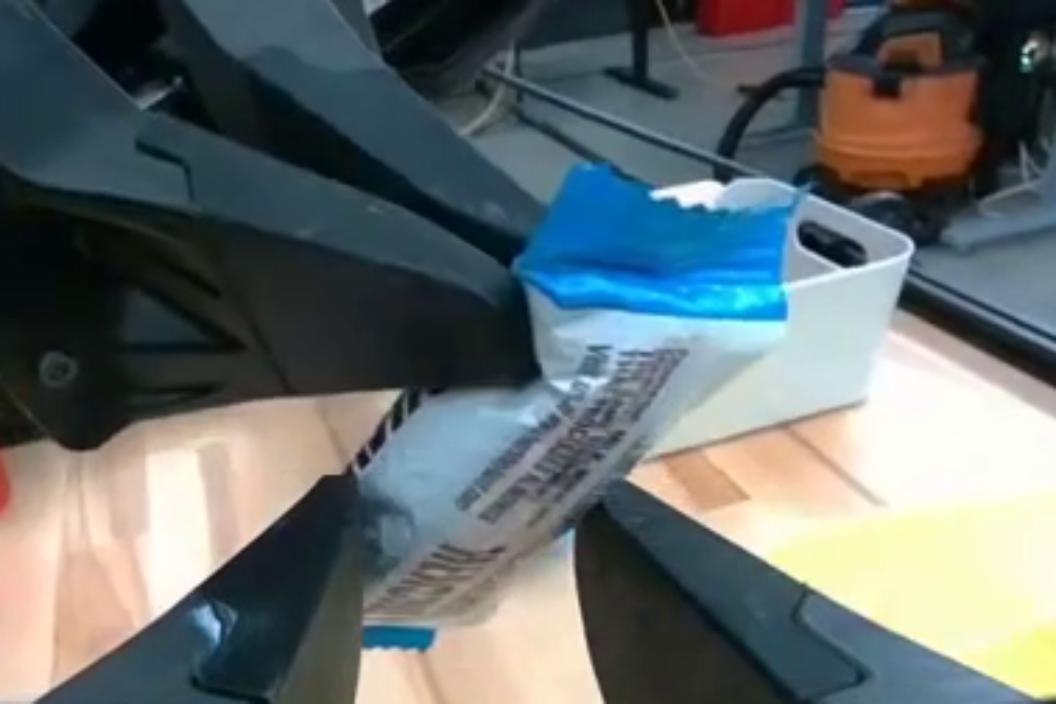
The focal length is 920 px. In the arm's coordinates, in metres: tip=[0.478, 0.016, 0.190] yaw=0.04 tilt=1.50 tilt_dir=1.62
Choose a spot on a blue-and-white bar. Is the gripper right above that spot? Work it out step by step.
Blue-and-white bar: at (590, 403)
Going straight down, the gripper lands at: (494, 526)
Gap right in the image ≈ 0.009 m
Gap up in the image ≈ -0.013 m, after correcting for the viewing angle (in raw pixels, the point is above the landing spot)
Image right, in the arm's axes = (cos(yaw), sin(yaw)) = (cos(0.04), sin(0.04)) = (0.999, 0.040)
Image up, in the arm's axes = (-sin(yaw), cos(yaw)) = (-0.040, 0.999)
Move = gap right × image right + gap up × image up = 0.009 × (0.999, 0.040) + (-0.013) × (-0.040, 0.999) = (0.010, -0.013) m
New position = tip + move = (0.478, 0.016) + (0.010, -0.013) = (0.488, 0.003) m
Length of the move = √(0.010² + (-0.013)²) = 0.016 m
Lined up (within 0.02 m)? 0.016 < 0.02, so yes
